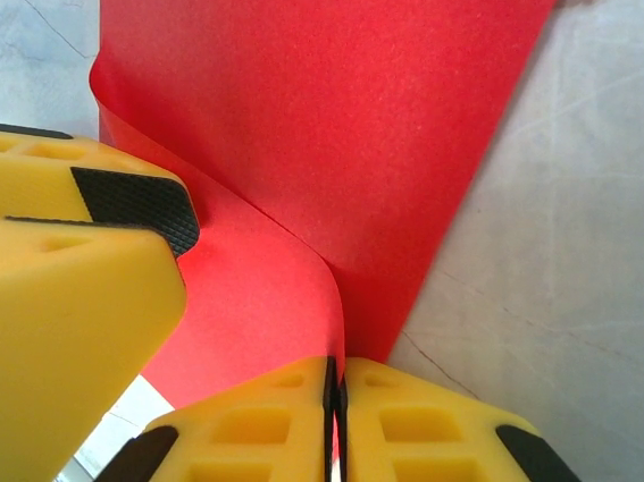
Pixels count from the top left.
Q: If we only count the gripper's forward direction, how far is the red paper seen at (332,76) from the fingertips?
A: I'd say 0.3 inches.
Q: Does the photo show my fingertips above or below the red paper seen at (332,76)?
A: The fingertips appear below the red paper seen at (332,76) in the photo.
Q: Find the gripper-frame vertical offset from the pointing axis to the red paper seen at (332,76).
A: Go 2.4 inches up.
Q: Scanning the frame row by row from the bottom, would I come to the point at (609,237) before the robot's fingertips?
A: No.
